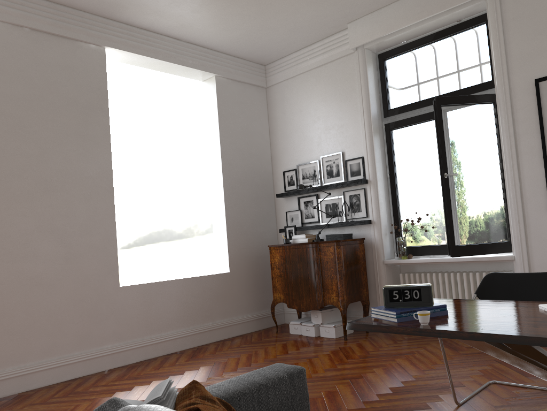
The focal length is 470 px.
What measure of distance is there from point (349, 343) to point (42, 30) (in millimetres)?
4810

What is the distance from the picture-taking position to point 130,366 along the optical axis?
523cm

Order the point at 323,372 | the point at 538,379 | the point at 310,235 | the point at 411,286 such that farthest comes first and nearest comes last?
the point at 310,235, the point at 323,372, the point at 538,379, the point at 411,286

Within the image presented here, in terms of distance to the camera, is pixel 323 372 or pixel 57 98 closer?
pixel 323 372

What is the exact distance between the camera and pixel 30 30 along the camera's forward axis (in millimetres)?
4944

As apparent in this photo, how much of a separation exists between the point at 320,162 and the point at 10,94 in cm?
386

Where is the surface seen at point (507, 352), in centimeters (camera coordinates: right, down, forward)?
(119, 70, 241)

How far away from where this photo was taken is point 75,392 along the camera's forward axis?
14.4ft

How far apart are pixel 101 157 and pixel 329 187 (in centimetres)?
290

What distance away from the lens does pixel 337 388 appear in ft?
12.8

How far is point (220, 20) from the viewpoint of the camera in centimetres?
580

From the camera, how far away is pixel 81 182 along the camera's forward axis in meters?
5.18

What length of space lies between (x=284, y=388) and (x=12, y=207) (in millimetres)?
3744

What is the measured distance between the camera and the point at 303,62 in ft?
22.4

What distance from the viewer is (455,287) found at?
5.54 m

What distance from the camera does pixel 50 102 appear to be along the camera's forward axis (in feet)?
16.5

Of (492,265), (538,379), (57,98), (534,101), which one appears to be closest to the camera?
(538,379)

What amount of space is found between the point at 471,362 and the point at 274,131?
14.3ft

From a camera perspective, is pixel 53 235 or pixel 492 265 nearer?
pixel 53 235

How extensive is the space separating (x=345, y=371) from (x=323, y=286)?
1581 mm

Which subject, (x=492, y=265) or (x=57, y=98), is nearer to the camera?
(x=57, y=98)

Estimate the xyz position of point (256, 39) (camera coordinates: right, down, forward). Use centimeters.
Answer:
(-23, -239, 644)

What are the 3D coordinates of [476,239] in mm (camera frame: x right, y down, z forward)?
(2197, 256, 5134)
